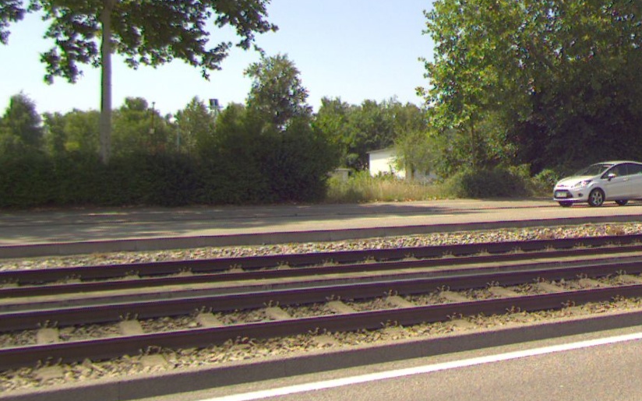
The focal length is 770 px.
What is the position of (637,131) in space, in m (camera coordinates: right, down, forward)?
(13.81, -2.81, 31.66)

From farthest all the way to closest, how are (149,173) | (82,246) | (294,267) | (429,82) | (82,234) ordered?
1. (429,82)
2. (149,173)
3. (82,234)
4. (82,246)
5. (294,267)

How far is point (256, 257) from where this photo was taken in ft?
37.3

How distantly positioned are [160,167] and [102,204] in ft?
7.20

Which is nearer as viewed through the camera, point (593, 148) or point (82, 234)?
point (82, 234)

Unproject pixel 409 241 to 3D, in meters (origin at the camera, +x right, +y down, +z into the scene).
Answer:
(1.42, 0.64, 12.18)

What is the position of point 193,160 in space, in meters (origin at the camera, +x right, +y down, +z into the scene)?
(-3.88, -1.25, 25.59)

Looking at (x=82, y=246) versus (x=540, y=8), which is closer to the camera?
(x=82, y=246)

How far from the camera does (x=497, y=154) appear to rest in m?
35.4

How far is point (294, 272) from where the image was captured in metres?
9.19

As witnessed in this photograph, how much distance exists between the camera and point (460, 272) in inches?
354

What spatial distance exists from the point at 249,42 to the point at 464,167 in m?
9.40

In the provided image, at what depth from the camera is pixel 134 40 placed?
2990cm

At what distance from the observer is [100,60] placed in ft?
82.9

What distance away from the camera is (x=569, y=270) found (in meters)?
9.44

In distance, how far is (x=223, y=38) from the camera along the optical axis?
27964 mm

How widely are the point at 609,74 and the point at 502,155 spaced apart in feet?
20.8

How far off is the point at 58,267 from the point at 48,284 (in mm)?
1564

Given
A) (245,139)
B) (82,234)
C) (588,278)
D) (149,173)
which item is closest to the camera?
(588,278)

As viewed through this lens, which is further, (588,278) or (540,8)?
(540,8)

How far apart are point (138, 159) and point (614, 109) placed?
18670 millimetres

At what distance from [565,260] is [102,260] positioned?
19.6 feet

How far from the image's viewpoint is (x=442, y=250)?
1212 centimetres
